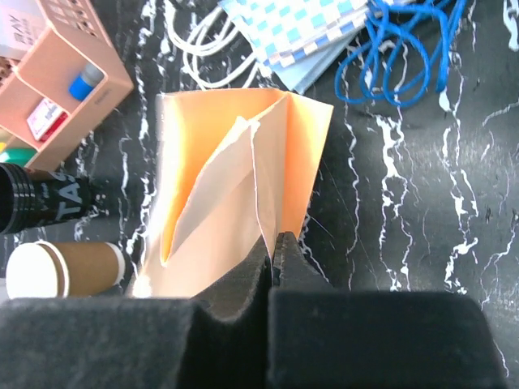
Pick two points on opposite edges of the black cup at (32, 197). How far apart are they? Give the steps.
Real size ≈ 6.9 cm
Endpoints: (32, 169), (32, 226)
Apparent size = 226 - 169 = 57 px
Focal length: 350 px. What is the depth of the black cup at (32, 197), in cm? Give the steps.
Distance = focal length * real size / apparent size = 350 * 6.9 / 57 = 42.4 cm
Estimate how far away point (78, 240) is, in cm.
52.2
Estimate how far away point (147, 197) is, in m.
0.47
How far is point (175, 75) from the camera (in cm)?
44.7
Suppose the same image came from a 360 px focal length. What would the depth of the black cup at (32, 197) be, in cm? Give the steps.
Distance = focal length * real size / apparent size = 360 * 6.9 / 57 = 43.6 cm
